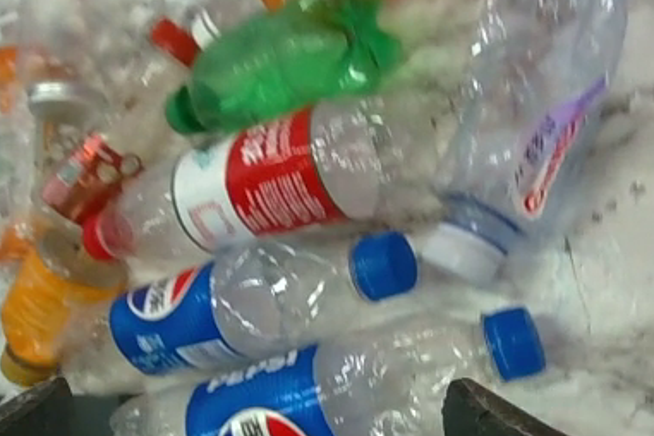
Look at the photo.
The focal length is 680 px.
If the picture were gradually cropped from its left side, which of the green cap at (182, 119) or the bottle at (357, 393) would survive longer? the bottle
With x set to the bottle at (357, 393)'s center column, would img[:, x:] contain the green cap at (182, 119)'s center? no
